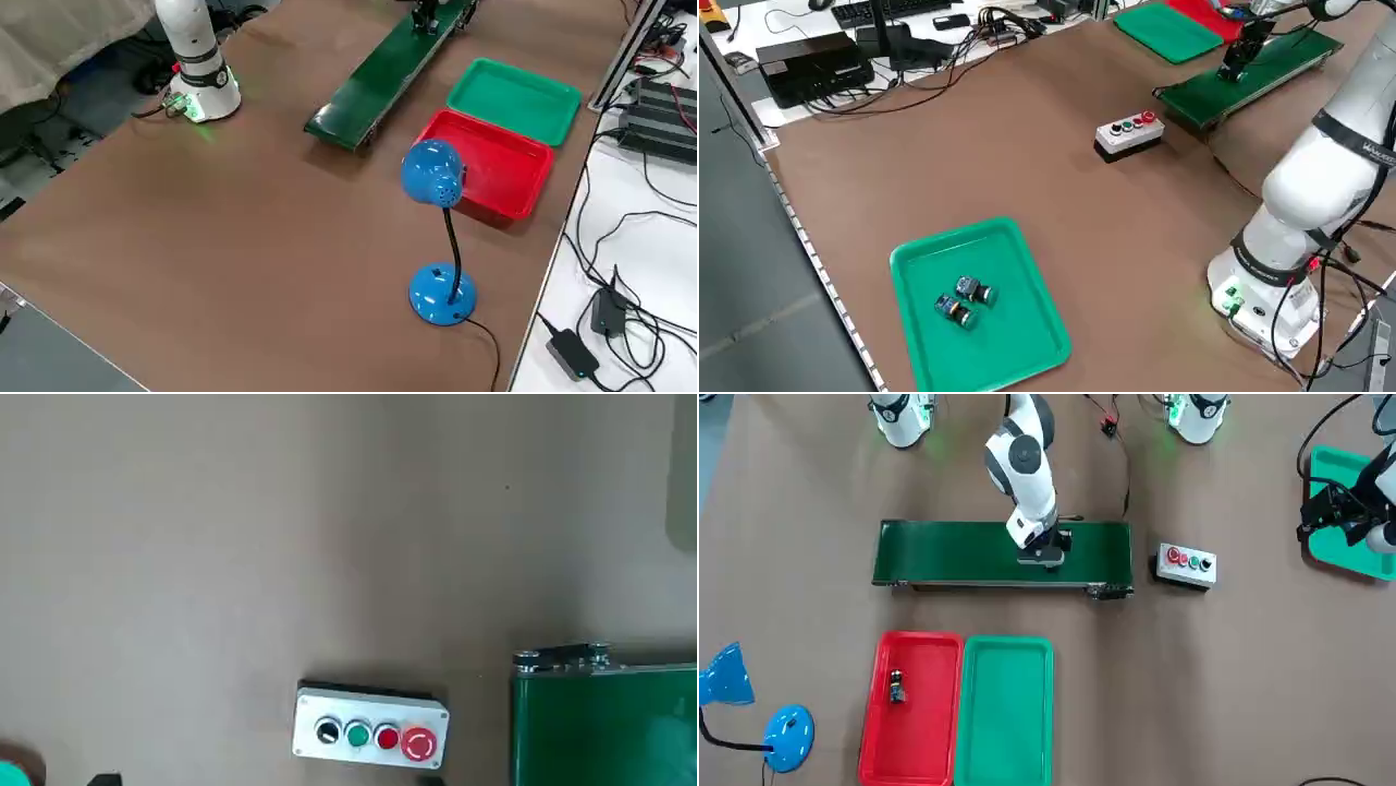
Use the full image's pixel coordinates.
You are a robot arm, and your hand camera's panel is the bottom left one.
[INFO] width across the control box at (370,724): 8.0cm
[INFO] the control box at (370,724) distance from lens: 55.2cm
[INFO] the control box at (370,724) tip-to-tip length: 16.9cm
